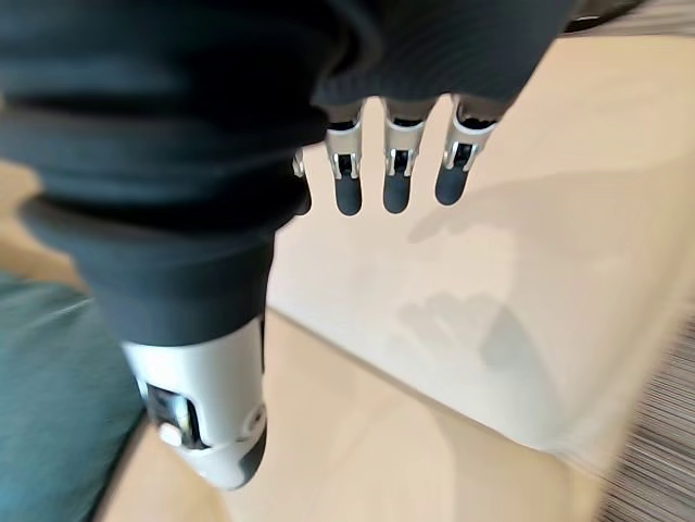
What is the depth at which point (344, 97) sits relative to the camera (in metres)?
0.076

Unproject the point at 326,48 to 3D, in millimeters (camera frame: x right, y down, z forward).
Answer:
(-1, -37, 55)

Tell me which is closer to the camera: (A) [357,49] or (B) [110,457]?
(A) [357,49]

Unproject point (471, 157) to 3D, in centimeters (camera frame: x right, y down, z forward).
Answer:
(6.1, -5.2, 15.0)

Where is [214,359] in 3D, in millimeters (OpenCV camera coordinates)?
(-21, 15, 63)

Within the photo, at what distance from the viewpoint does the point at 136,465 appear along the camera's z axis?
0.373 m

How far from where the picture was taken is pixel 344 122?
12.7 centimetres

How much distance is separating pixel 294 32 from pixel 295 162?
2.4cm

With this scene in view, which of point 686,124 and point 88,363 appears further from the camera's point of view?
point 88,363

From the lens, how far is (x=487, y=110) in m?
0.110

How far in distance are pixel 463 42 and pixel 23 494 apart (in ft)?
1.621

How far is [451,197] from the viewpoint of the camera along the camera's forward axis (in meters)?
0.171

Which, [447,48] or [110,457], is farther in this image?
[110,457]

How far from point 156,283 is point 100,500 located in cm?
46.2

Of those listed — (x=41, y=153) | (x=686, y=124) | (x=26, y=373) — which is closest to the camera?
(x=41, y=153)

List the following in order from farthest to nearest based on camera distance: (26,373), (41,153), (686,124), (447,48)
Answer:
(26,373) → (686,124) → (447,48) → (41,153)

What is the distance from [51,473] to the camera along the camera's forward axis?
34.7 centimetres

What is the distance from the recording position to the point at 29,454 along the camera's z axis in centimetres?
33.9

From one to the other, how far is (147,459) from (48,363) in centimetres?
14.6

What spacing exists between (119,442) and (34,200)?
0.436m

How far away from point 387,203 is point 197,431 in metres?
0.150

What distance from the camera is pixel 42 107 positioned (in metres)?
0.041

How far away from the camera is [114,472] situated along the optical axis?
1.257ft
